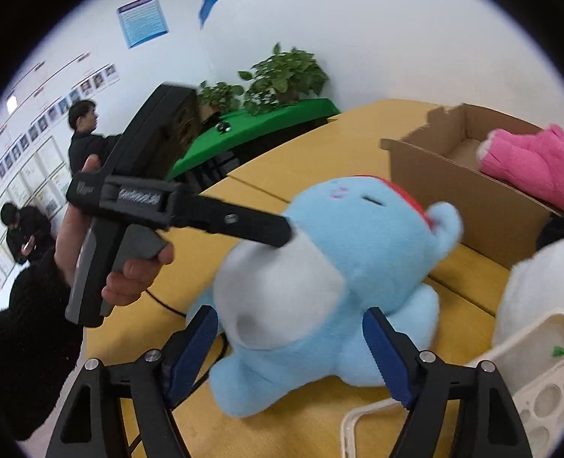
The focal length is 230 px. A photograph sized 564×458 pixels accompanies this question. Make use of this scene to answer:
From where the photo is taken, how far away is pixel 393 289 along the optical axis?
117 mm

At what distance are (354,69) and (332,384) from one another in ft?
3.740

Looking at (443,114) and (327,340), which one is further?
(443,114)

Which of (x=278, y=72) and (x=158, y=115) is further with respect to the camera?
(x=278, y=72)

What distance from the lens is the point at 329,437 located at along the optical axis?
107 millimetres

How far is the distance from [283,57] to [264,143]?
19.74 inches

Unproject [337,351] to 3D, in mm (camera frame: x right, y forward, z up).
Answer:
(30, 109, -65)

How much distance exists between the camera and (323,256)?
0.393 ft

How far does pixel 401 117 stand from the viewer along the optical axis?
0.555 m

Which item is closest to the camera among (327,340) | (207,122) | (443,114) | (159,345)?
(327,340)

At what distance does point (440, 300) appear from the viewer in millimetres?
159

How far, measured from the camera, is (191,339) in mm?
79

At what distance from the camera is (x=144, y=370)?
5.7 cm

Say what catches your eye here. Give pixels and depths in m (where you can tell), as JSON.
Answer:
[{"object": "white plush", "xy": [544, 286]}, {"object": "cream phone case", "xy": [533, 391]}, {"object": "box", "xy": [457, 188], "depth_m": 0.159}, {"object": "black cable", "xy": [168, 308]}, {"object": "blurred blue plush toy", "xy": [326, 267], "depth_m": 0.116}]

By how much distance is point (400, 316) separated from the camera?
11.6 cm

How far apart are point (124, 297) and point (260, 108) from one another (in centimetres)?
118.7

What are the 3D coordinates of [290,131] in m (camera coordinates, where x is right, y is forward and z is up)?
(0.041, 1.112, 0.498)

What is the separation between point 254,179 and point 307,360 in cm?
37.3
